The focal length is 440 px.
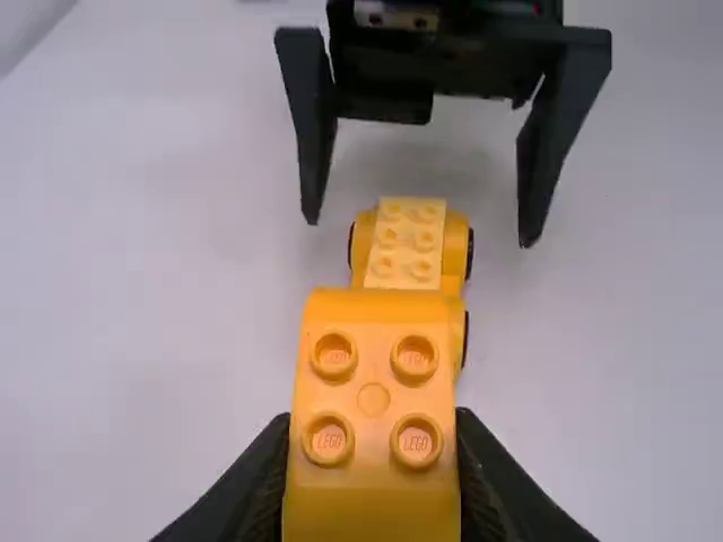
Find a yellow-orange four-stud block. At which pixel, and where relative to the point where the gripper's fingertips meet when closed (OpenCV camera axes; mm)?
(373, 395), offset (0, -11, -9)

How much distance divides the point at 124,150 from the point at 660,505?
1.215 feet

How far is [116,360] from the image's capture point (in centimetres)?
22.0

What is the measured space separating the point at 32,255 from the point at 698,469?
36.0cm

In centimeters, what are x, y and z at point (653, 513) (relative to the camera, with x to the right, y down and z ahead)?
(10.8, 9.1, 16.7)

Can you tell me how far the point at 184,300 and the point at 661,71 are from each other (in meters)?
0.363

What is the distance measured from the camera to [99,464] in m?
0.192

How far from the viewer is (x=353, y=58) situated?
0.697 feet

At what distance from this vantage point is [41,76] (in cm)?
38.3

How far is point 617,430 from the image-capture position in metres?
0.184

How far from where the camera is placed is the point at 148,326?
0.756ft

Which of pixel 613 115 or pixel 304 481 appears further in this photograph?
pixel 613 115

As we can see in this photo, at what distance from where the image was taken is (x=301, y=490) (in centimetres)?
7.9

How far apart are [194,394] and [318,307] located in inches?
5.52

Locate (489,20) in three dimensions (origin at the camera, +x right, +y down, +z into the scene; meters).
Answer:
(0.048, -0.103, 0.178)

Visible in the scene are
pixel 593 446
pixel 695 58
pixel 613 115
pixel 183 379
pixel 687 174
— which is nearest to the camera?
pixel 593 446

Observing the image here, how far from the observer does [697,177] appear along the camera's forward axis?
10.24 inches

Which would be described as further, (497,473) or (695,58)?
(695,58)
